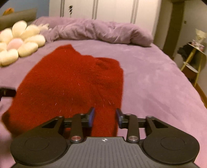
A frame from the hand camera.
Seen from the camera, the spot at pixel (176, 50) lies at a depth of 2.12 meters.
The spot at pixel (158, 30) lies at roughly 2.70 meters from the camera.
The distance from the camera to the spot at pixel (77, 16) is 1.62 meters.
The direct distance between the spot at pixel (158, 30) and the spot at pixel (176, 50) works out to 1.15 meters.
